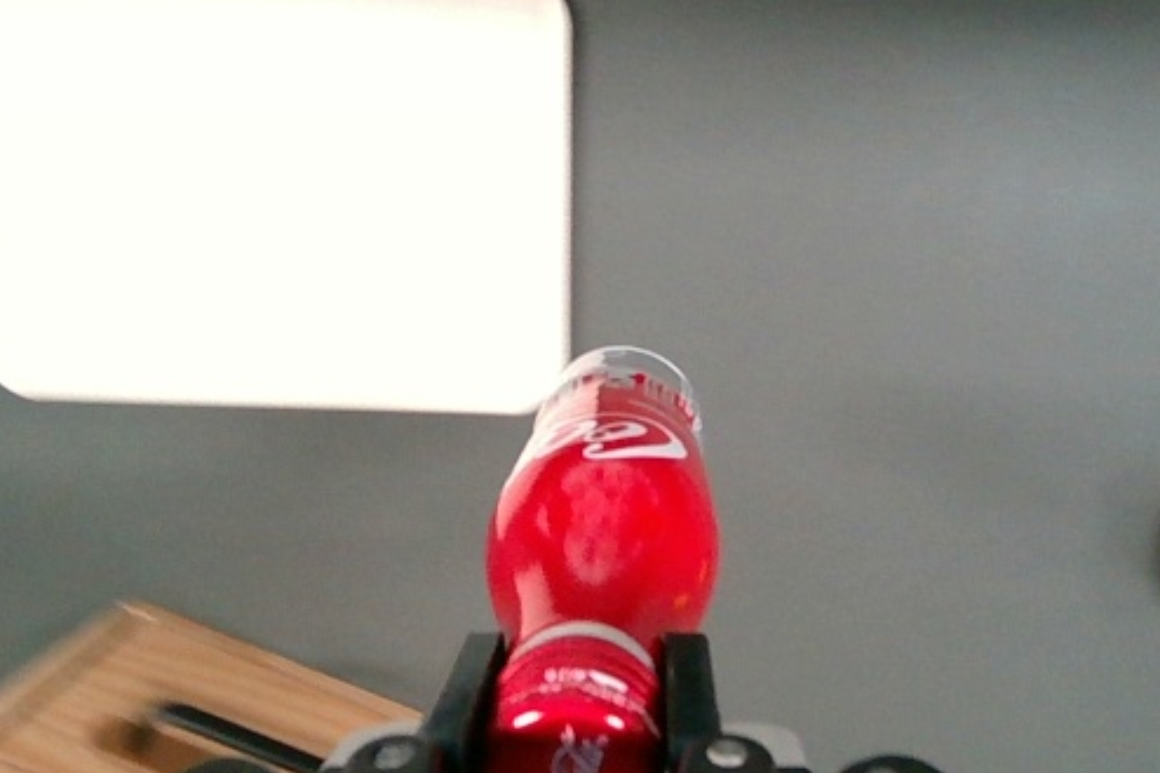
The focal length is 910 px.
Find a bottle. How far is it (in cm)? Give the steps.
Location: (604, 520)
Endpoints: (490, 600), (704, 604)
Size in pixels = sqrt((704 - 490)^2 + (604 - 600)^2) = 214 px
True size: about 4.2 cm
Depth = focal length * true size / size in pixels = 910 * 4.2 / 214 = 17.9 cm
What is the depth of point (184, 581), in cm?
61.3
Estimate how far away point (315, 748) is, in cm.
55.0
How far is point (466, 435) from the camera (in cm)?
58.6
